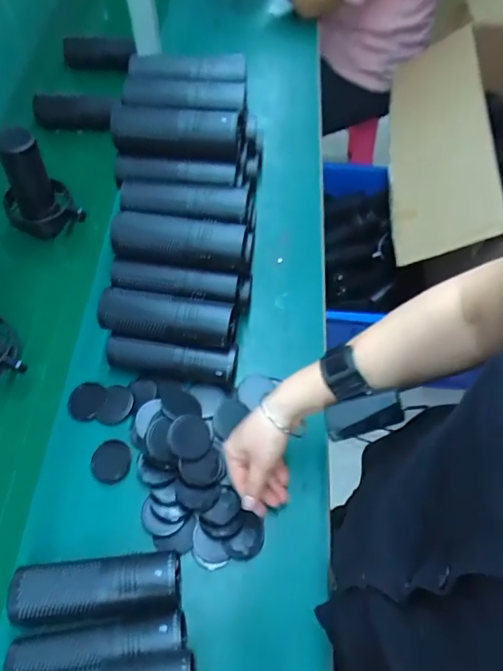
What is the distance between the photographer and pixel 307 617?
519 mm

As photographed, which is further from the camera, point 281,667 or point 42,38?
point 42,38

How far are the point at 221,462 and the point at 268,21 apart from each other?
1092 mm

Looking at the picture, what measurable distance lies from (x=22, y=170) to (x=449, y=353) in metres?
0.62

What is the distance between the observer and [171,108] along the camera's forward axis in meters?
0.64

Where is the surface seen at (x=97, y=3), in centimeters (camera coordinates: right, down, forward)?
(-34.8, -75.0, 107.7)

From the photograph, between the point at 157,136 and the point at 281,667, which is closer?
the point at 281,667

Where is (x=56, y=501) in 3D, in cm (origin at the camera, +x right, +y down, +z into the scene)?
(-22.9, 19.5, 55.9)

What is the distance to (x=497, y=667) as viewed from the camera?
18.4cm

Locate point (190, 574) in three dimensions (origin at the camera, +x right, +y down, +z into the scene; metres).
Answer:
(-0.067, 0.263, 0.526)

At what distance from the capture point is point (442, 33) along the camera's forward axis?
1554 mm

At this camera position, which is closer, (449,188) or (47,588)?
(47,588)

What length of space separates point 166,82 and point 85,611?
64.0 centimetres

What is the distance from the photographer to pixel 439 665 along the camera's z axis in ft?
0.72

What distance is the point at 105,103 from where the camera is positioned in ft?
2.89

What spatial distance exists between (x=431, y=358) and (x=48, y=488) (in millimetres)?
454

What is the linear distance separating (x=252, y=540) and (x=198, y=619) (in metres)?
0.10

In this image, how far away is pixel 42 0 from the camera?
1.15m

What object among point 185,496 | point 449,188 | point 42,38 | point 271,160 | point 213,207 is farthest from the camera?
point 42,38

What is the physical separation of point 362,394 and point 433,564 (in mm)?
221

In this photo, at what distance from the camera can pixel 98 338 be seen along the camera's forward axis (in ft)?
2.13

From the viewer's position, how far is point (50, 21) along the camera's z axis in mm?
1184

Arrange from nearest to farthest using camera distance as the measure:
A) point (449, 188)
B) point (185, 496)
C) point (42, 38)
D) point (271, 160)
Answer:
point (185, 496) < point (271, 160) < point (449, 188) < point (42, 38)
